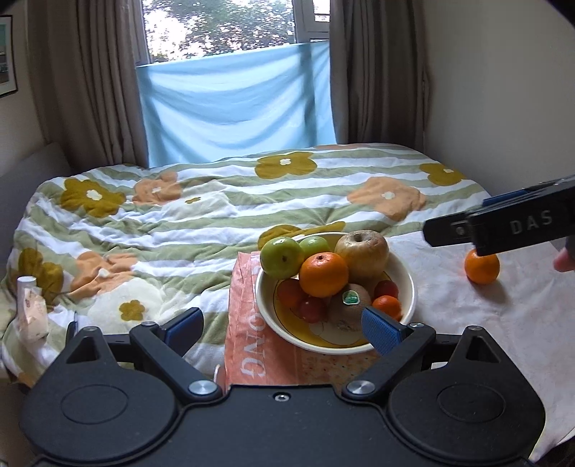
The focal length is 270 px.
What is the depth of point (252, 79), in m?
1.274
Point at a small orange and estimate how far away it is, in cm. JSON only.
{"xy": [324, 273], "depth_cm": 28.9}
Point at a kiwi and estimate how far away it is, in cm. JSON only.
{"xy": [344, 313], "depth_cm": 27.4}
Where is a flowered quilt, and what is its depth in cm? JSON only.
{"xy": [118, 245], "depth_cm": 80.6}
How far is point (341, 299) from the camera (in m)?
0.284
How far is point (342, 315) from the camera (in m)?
0.275
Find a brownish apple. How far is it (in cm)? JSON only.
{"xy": [364, 250], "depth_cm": 31.0}
